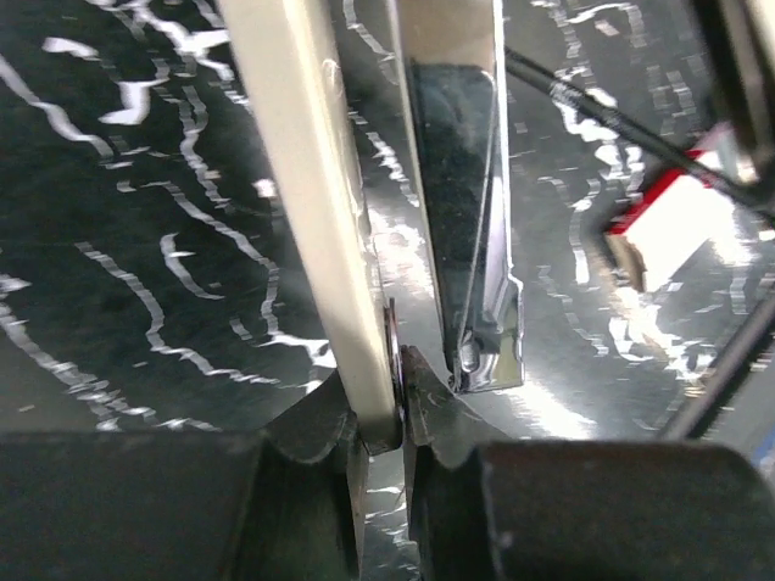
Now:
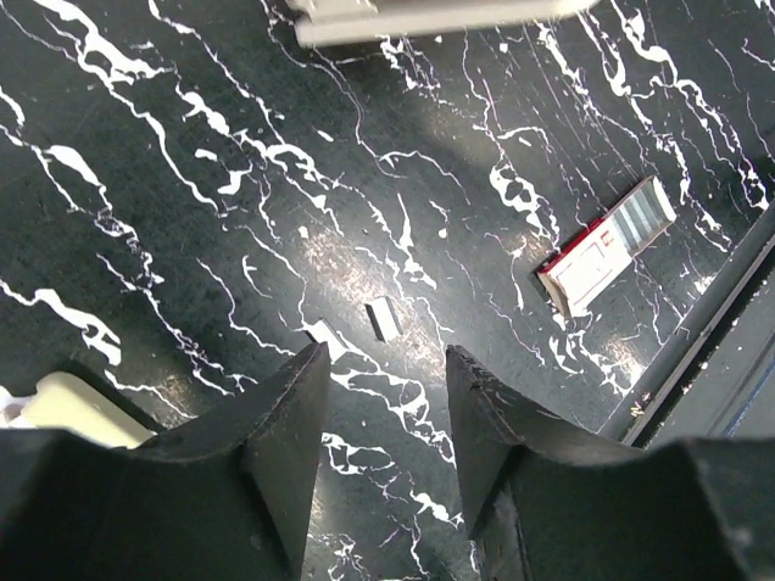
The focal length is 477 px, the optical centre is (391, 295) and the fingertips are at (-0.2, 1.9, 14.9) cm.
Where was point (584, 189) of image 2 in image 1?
[682, 104]
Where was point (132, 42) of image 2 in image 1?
out of view
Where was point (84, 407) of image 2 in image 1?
out of view
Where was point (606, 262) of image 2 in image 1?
[699, 213]
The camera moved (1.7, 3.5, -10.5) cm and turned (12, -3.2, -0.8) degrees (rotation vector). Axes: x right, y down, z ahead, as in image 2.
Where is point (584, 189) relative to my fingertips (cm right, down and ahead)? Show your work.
In image 1: (682, 104)
Lens distortion: small
Without the rotation = (682, 104) rotated by (-12, 3.2, 0.8) degrees = (703, 212)
Shift in x = 703 - 584 = 119 px
Pixels from centre = 703 - 391 = 312 px
Depth = (focal length · move right - pixels from centre · move ahead) / shift = (477 · 1.7 - 312 · (-10.5)) / 119 = (810.9 - (-3276)) / 119 = 4086.9 / 119 = 34.3 cm
Right of the camera = (x - centre x) · depth / focal length = (584 - 391) · 34.3 / 477 = 13.9 cm
Down from the camera = (y - centre y) · depth / focal length = (189 - 295) · 34.3 / 477 = -7.6 cm
Offset = (right, down, depth) - fingertips = (13.9, -7.6, 34.3) - (-0.2, 1.9, 14.9) = (14.1, -9.5, 19.4) cm
Between the fingers? no
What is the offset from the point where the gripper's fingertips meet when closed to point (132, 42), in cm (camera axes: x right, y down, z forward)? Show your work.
In image 1: out of view, so can't triangulate
Estimated depth ≈ 24.9 cm
Right of the camera ≈ -13.8 cm
Down from the camera ≈ -13.5 cm
Offset = (right, down, depth) - fingertips = (-13.8, -13.5, 24.9) - (-0.2, 1.9, 14.9) = (-13.6, -15.4, 10.0) cm
Between the fingers? no
